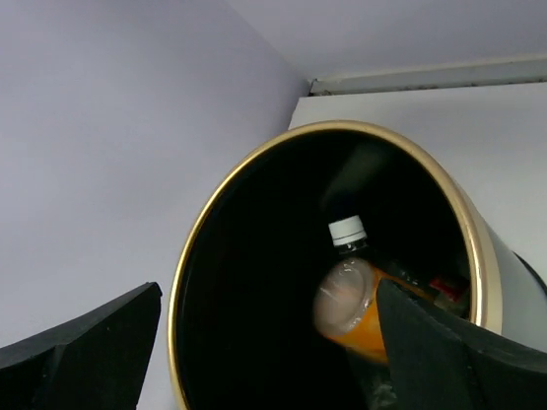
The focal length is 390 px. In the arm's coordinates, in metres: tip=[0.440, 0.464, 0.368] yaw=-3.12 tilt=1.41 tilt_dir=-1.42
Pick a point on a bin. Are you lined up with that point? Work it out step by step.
Bin: pixel (267, 393)
Spot straight below the gripper: (490, 379)
Gap right in the image ~ -0.131 m
Gap up in the image ~ -0.015 m
Image right, in the arm's axes = (cos(yaw), sin(yaw)) = (cos(-3.12), sin(-3.12)) = (-1.000, -0.022)
Image up, in the arm's axes = (-sin(yaw), cos(yaw)) = (0.022, -1.000)
Move = gap right * image right + gap up * image up = -0.131 * (-1.000, -0.022) + (-0.015) * (0.022, -1.000) = (0.131, 0.018) m
New position = tip + move = (0.440, 0.464) + (0.131, 0.018) = (0.571, 0.482) m
Length of the move = sqrt(0.131**2 + 0.018**2) = 0.132 m
Lined up (within 0.02 m)? 0.132 >= 0.02, so no
